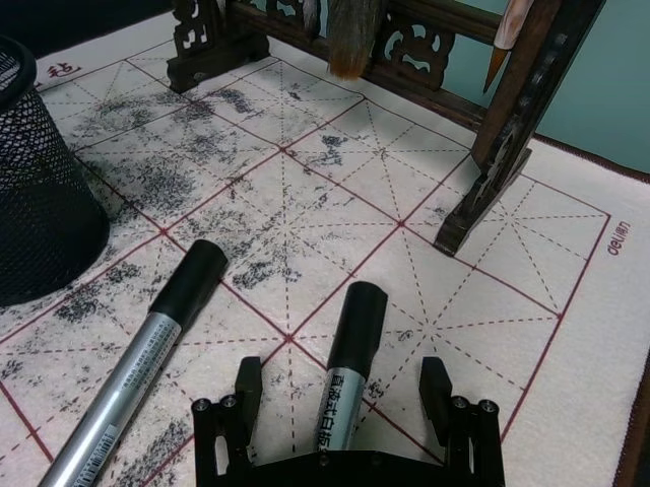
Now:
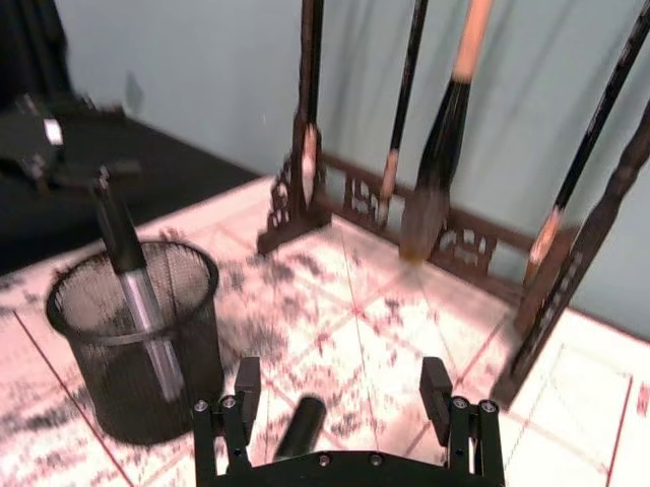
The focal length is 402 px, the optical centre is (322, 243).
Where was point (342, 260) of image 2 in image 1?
[277, 95]
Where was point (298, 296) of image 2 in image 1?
[213, 135]
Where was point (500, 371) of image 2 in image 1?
[451, 210]
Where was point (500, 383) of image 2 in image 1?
[447, 223]
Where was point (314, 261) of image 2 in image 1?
[241, 97]
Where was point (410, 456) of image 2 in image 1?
[327, 305]
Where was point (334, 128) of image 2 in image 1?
out of view
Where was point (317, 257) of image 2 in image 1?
[246, 92]
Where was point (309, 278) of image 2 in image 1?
[231, 115]
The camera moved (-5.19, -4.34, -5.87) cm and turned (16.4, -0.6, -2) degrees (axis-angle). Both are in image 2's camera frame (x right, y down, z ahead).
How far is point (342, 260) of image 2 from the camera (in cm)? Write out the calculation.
Match in image 1: (277, 95)
Lens distortion: small
With the camera's turn undone = (277, 95) rotated by (-16.4, 0.6, 2) degrees = (287, 215)
Disparity in x = 287 - 342 = -55 px
Pixels from centre = 287 - 322 = -35 px
Depth = (focal length * move right - pixels from centre * move ahead) / disparity = (402 * (-5.19) - (-35) * (-5.87)) / (-55) = (-2086.38 - 205.45) / (-55) = -2291.83 / (-55) = 41.7 cm
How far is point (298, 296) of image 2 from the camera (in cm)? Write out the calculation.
Match in image 1: (213, 135)
Lens distortion: small
With the camera's turn undone = (213, 135) rotated by (-16.4, 0.6, 2) degrees = (223, 249)
Disparity in x = 223 - 298 = -75 px
Pixels from centre = 223 - 322 = -99 px
Depth = (focal length * move right - pixels from centre * move ahead) / disparity = (402 * (-5.19) - (-99) * (-5.87)) / (-75) = (-2086.38 - 581.13) / (-75) = -2667.51 / (-75) = 35.6 cm
